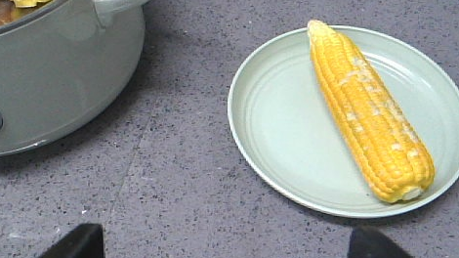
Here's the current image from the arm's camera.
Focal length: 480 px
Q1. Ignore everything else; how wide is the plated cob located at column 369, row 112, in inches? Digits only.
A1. 1.9

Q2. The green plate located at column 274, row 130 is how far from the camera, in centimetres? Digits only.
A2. 40.7

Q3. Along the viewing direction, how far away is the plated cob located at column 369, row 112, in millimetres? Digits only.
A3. 364

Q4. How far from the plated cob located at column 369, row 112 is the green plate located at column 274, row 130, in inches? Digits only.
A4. 3.2

